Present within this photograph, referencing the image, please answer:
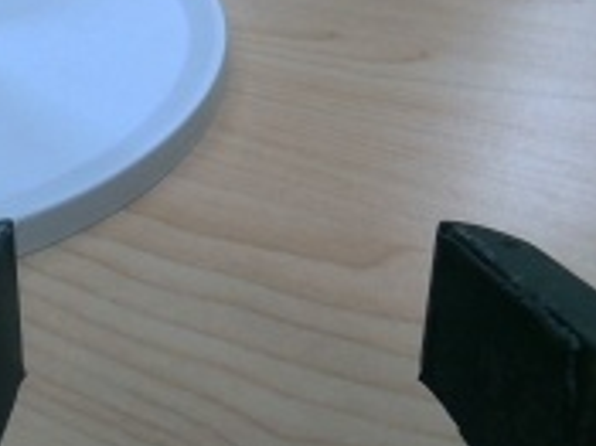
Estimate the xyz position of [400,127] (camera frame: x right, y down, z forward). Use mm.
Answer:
(30, -29, 238)

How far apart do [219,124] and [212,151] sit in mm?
13

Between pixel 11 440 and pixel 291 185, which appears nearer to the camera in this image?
pixel 11 440

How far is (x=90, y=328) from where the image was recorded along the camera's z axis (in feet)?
0.560

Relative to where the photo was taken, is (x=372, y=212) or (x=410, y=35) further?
(x=410, y=35)

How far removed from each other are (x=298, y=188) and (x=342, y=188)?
0.041 ft

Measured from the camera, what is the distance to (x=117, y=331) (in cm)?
17.0

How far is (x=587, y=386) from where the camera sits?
0.076 meters

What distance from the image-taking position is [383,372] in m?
0.170

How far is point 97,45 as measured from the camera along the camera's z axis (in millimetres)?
241

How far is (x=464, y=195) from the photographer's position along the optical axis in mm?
217

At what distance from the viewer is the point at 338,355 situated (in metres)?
0.172

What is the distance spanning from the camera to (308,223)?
0.203 metres

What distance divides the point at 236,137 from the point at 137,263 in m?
0.059

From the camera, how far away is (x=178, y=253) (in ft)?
0.627

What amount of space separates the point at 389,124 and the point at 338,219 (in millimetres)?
48

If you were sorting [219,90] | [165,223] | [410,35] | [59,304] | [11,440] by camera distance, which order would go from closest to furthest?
[11,440], [59,304], [165,223], [219,90], [410,35]

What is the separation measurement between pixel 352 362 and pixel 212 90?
0.100m

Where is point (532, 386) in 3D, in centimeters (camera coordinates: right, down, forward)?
(2.5, 1.8, 8.4)

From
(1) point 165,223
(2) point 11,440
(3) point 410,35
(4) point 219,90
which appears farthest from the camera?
(3) point 410,35

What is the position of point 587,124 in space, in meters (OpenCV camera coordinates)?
(0.088, -0.030, 0.246)

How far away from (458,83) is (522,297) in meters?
0.183

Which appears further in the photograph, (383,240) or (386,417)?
(383,240)
